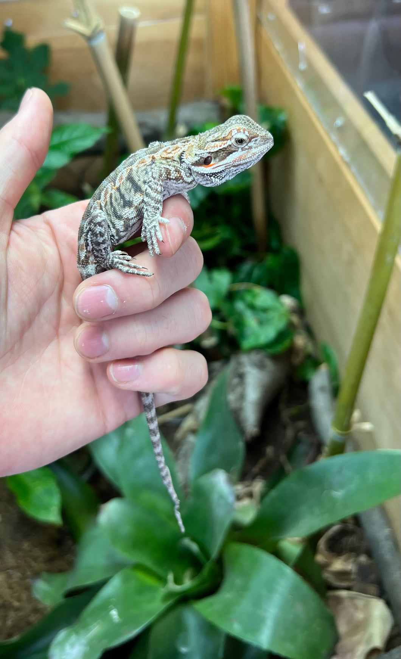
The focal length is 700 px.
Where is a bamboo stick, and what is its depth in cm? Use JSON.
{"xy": [123, 67], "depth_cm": 53.9}
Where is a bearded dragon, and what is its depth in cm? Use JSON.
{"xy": [143, 210], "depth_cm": 30.7}
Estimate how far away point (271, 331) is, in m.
0.514
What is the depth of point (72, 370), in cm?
35.9
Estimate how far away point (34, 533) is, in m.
0.452
